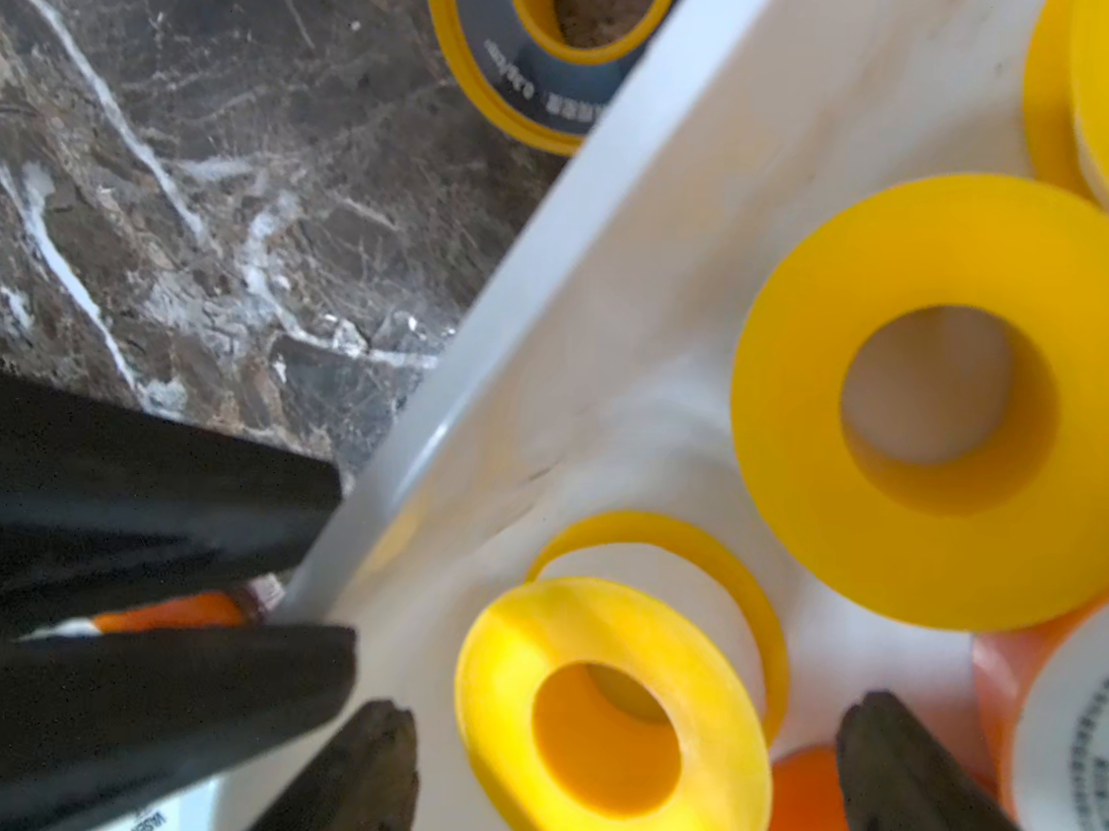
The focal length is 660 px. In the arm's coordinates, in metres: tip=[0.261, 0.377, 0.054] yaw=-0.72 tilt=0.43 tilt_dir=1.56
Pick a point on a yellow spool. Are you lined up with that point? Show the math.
Yellow spool: pixel (612, 738)
Spot straight below the gripper: (653, 676)
Gap right in the picture ≈ -0.010 m
Gap up in the picture ≈ -0.019 m
Picture right, in the arm's axes = (cos(yaw), sin(yaw)) = (cos(-0.72), sin(-0.72)) = (0.752, -0.659)
Picture up, in the arm's axes = (-sin(yaw), cos(yaw)) = (0.659, 0.752)
Move = gap right × picture right + gap up × picture up = -0.010 × (0.752, -0.659) + (-0.019) × (0.659, 0.752) = (-0.020, -0.008) m
Target = tip + move = (0.261, 0.377) + (-0.020, -0.008) = (0.241, 0.369) m
Distance to move = √((-0.020)² + (-0.008)²) = 0.022 m
Lined up (within 0.02 m)? 0.022 ≥ 0.02, so no
